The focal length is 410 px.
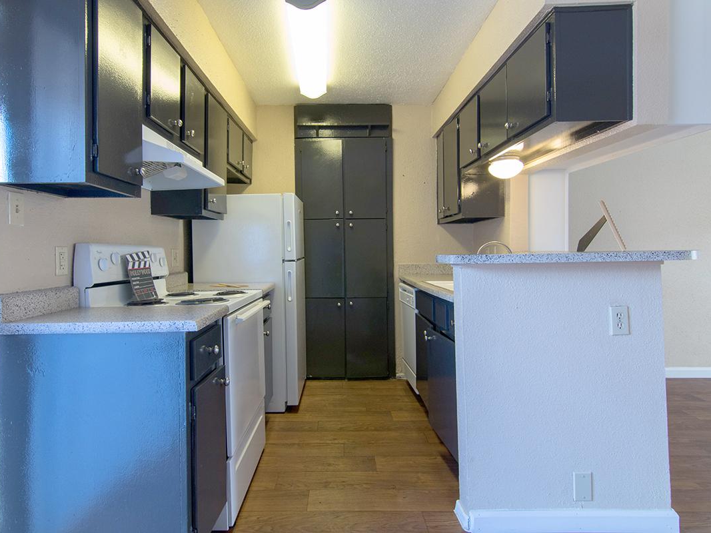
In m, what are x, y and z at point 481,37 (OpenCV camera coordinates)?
(0.81, -1.47, 2.64)

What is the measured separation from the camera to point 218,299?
2047 mm

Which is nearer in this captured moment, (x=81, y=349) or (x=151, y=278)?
(x=81, y=349)

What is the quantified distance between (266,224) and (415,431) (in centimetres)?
180

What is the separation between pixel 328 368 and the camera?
3807 millimetres

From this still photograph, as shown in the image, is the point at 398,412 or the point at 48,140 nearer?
the point at 48,140

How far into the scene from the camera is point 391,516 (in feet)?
5.93

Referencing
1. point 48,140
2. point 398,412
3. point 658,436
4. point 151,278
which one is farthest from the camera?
point 398,412

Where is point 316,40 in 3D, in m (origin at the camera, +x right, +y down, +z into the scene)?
(-0.24, -1.38, 2.51)

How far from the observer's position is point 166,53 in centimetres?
197

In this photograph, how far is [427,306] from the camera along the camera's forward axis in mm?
2571

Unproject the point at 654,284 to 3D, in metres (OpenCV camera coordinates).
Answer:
(1.22, 0.08, 1.70)

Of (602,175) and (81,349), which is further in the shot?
(602,175)

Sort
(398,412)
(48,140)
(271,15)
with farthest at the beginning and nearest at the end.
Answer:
(398,412), (271,15), (48,140)

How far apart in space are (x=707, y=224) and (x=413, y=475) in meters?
3.49

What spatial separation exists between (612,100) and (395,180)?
7.41 feet

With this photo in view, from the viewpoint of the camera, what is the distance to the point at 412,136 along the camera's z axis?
4.01 metres

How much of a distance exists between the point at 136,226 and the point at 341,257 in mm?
1927

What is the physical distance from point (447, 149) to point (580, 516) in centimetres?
276

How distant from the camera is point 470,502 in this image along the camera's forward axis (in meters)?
1.71

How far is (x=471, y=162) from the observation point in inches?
116

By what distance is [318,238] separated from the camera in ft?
12.6

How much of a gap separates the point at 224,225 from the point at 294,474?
70.5 inches
